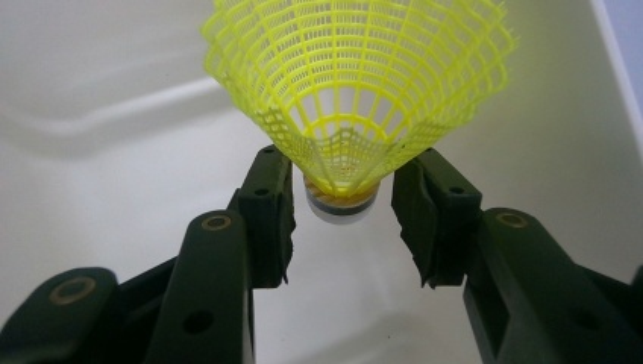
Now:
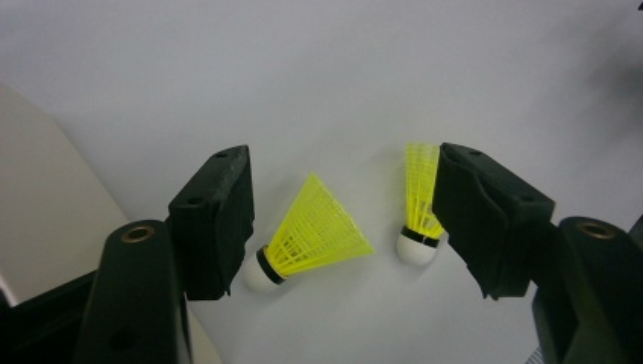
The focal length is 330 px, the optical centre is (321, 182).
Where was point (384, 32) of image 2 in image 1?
out of view
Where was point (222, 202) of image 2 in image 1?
on the gripper
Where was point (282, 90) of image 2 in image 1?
[545, 84]
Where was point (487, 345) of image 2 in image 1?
out of view
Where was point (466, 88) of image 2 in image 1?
out of view
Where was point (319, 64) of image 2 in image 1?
[588, 67]
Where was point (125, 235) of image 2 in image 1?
on the gripper
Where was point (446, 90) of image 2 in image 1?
out of view
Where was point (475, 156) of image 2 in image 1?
on the gripper
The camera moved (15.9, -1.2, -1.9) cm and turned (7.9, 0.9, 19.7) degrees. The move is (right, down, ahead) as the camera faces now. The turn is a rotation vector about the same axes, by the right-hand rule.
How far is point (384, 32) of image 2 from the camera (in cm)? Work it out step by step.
In image 1: out of view, so can't triangulate
Depth by eye ≈ 28.9 cm
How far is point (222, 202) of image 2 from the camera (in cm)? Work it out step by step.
In image 1: it moves with the camera, so can't triangulate
Depth by eye ≈ 8.0 cm
